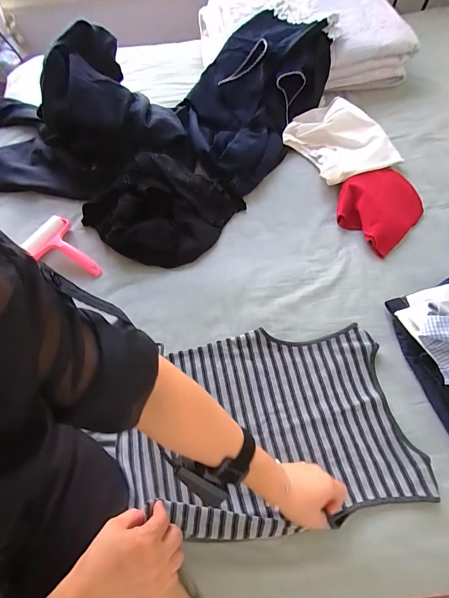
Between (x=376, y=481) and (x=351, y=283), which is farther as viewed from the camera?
(x=351, y=283)

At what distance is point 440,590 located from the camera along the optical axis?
1.467 ft

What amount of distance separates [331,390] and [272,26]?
92.3 centimetres

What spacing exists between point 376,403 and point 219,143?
64.7 cm

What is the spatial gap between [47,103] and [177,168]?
37.8cm

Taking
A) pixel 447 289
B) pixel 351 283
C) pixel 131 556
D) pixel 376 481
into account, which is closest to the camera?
pixel 131 556

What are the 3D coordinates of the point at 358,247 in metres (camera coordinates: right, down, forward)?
(0.281, -0.108, 0.693)

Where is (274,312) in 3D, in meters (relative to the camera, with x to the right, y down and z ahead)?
(0.092, 0.026, 0.602)

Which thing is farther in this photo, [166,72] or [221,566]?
[166,72]

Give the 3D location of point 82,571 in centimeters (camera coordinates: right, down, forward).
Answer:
(-14.0, 26.8, 29.9)

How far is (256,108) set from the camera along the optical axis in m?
0.776

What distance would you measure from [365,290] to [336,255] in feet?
0.309

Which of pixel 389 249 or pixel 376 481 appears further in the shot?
pixel 389 249

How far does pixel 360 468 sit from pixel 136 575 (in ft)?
1.111

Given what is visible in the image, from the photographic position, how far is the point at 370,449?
49.2 centimetres

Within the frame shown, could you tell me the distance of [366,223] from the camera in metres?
0.672

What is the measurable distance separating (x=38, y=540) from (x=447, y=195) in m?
0.991

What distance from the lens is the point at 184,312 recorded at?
1.979 ft

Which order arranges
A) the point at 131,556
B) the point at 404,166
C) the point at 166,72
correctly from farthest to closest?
the point at 166,72 → the point at 404,166 → the point at 131,556

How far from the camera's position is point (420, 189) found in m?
0.781

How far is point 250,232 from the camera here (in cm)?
71.5

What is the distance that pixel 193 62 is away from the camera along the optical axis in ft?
3.368

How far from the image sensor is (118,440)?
486 millimetres
